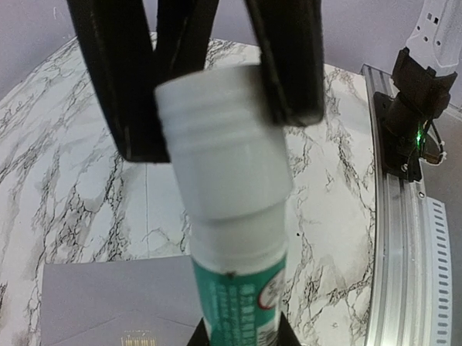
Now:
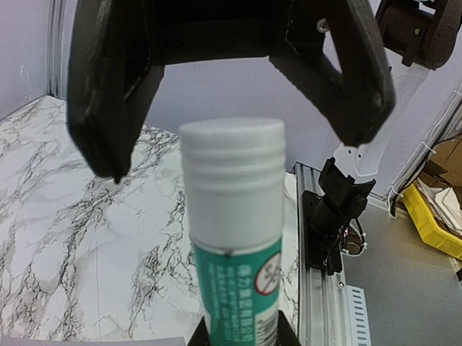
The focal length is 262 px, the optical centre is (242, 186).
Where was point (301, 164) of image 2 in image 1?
[369, 67]
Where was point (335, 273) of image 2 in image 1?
[415, 182]
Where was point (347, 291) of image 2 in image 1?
[427, 204]
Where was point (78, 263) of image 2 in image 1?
[125, 176]
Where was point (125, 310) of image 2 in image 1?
[177, 221]
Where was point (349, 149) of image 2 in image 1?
[425, 36]
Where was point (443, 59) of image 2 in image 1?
moved
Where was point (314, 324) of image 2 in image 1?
[392, 238]
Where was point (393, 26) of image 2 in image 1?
out of view
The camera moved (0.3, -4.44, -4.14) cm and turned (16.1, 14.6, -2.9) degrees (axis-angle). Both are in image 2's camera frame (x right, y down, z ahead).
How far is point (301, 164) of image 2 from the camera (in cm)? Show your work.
In image 1: (369, 67)
Lens distortion: too large to triangulate
Estimated depth ~ 65.7 cm
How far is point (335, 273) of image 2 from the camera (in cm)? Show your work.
In image 1: (415, 182)
Lens distortion: too large to triangulate
Estimated depth ~ 40.6 cm
